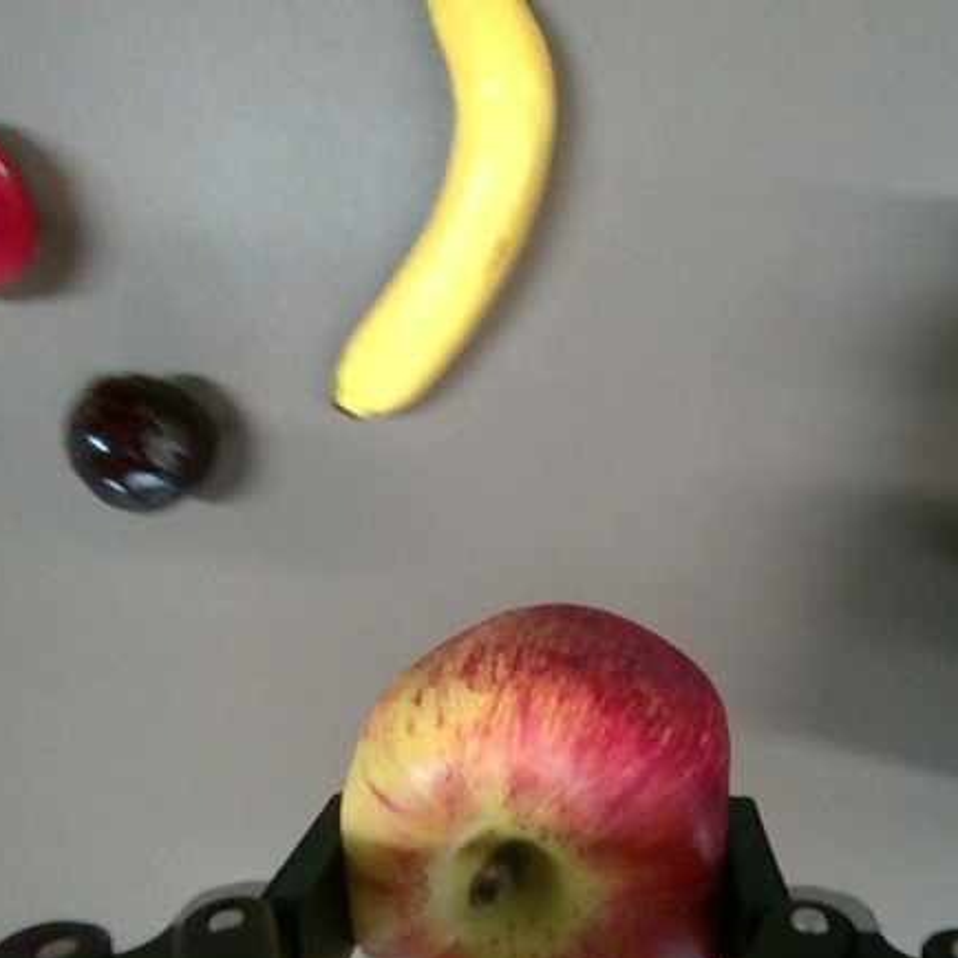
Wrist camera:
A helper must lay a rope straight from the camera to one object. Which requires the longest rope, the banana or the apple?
the banana
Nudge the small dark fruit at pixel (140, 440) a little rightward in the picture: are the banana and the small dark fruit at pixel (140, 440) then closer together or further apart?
closer together
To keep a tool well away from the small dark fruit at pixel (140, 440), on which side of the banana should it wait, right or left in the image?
right
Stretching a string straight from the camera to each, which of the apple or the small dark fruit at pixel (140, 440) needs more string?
the small dark fruit
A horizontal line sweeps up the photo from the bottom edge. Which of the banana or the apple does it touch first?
the apple
